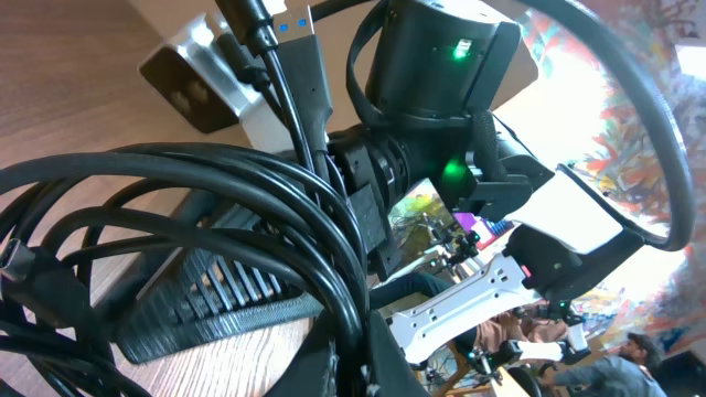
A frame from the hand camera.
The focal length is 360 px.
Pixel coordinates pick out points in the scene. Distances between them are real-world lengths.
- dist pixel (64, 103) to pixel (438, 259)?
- 207.8 cm
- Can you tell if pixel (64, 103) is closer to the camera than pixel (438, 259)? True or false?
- true
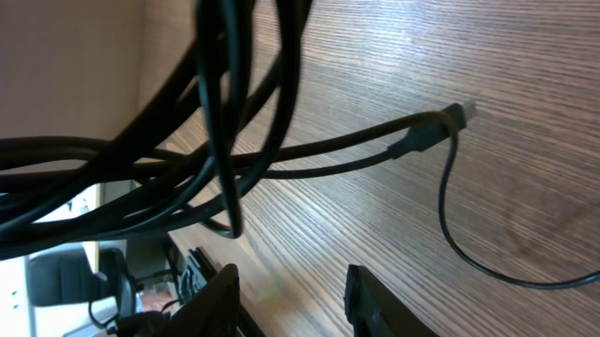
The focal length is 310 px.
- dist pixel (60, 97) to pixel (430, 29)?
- 74.2 cm
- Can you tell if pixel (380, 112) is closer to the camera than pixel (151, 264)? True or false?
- true
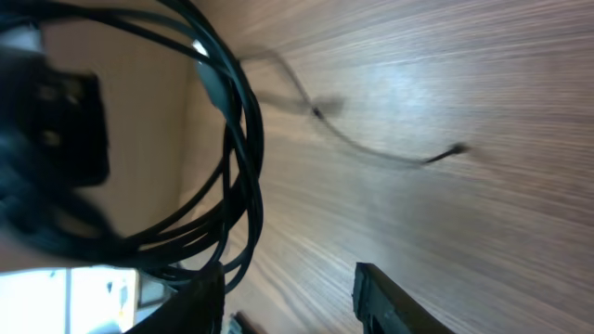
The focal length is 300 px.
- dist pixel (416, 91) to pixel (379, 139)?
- 6.3 cm
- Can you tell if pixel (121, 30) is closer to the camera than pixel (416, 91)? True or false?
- false
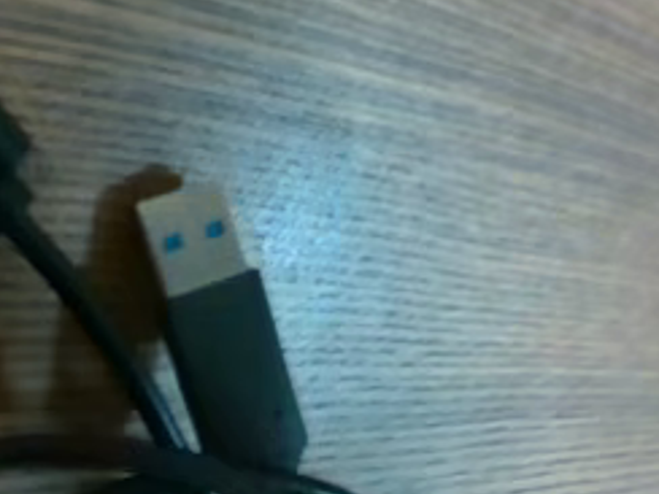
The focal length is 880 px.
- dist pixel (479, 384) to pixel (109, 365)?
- 8.5 cm
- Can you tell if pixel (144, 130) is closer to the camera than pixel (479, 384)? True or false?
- true
